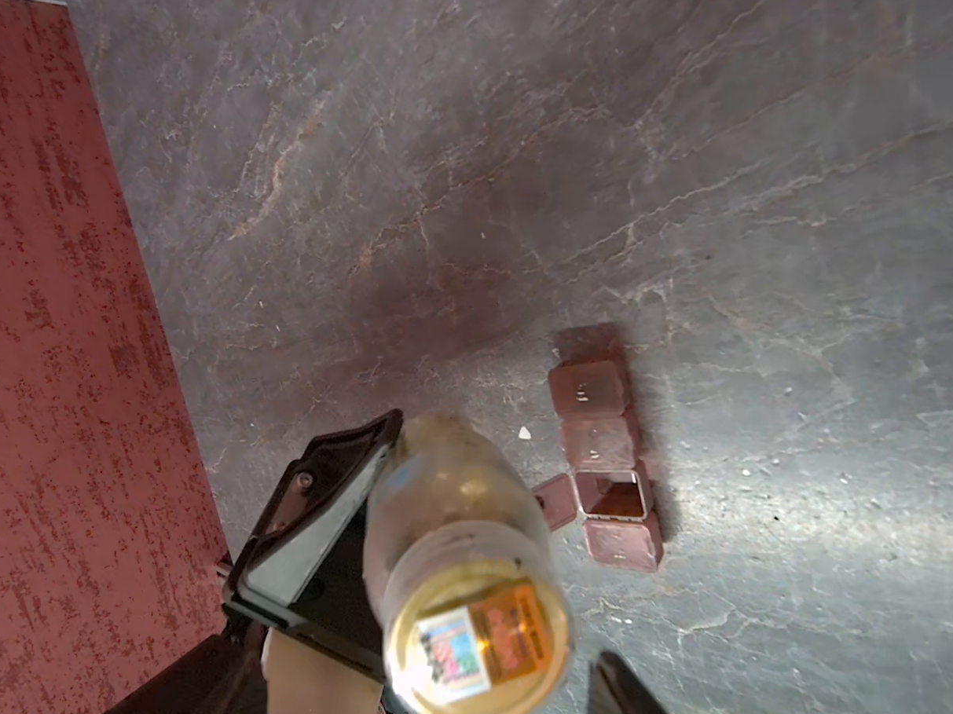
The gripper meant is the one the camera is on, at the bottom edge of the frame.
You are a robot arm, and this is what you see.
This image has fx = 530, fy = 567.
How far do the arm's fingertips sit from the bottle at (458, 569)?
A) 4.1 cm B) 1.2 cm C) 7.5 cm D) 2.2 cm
D) 2.2 cm
